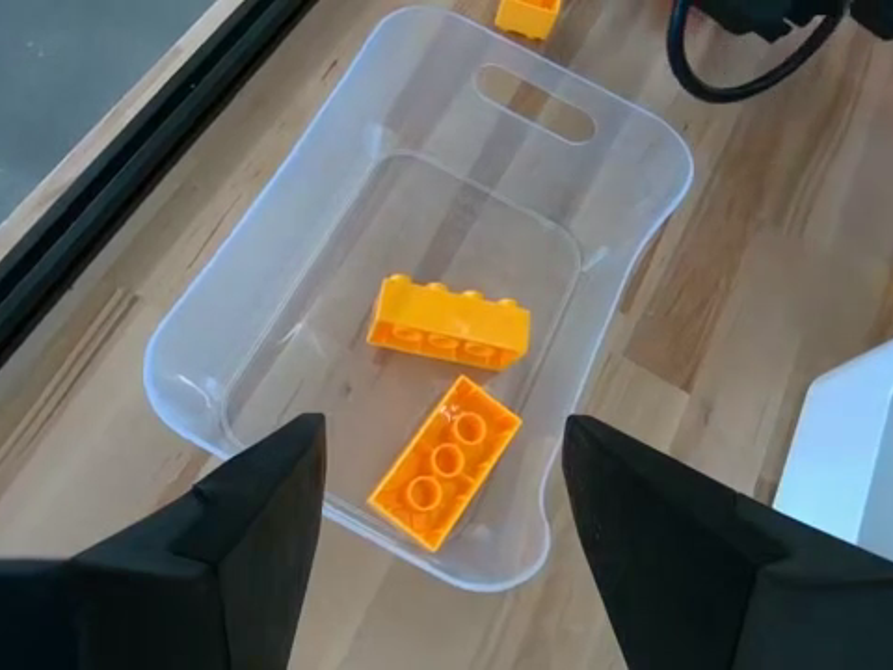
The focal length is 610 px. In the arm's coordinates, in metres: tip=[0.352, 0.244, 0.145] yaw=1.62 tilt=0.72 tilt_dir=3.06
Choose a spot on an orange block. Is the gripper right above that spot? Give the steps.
Orange block: at (426, 490)
Where the gripper would land: (388, 513)
Error right in the picture ≈ 0.015 m
Error up in the picture ≈ 0.008 m
Picture right, in the arm's axes = (cos(yaw), sin(yaw)) = (cos(1.62), sin(1.62)) = (-0.049, 0.999)
Picture up, in the arm's axes = (-sin(yaw), cos(yaw)) = (-0.999, -0.049)
Move = error right · picture right + error up · picture up = 0.015 · (-0.049, 0.999) + 0.008 · (-0.999, -0.049) = (-0.009, 0.015) m
Target = tip + move = (0.352, 0.244) + (-0.009, 0.015) = (0.343, 0.259) m
Distance to move = √((-0.009)² + 0.015²) = 0.017 m
Lined up (within 0.02 m)? 0.017 < 0.02, so yes
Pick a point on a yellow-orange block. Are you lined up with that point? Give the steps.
Yellow-orange block: at (430, 322)
Where the gripper would land: (388, 513)
Error right in the picture ≈ 0.017 m
Error up in the picture ≈ 0.075 m
Picture right, in the arm's axes = (cos(yaw), sin(yaw)) = (cos(1.62), sin(1.62)) = (-0.049, 0.999)
Picture up, in the arm's axes = (-sin(yaw), cos(yaw)) = (-0.999, -0.049)
Move = error right · picture right + error up · picture up = 0.017 · (-0.049, 0.999) + 0.075 · (-0.999, -0.049) = (-0.076, 0.013) m
Target = tip + move = (0.352, 0.244) + (-0.076, 0.013) = (0.276, 0.257) m
Distance to move = √((-0.076)² + 0.013²) = 0.077 m
Lined up (within 0.02 m)? 0.077 ≥ 0.02, so no
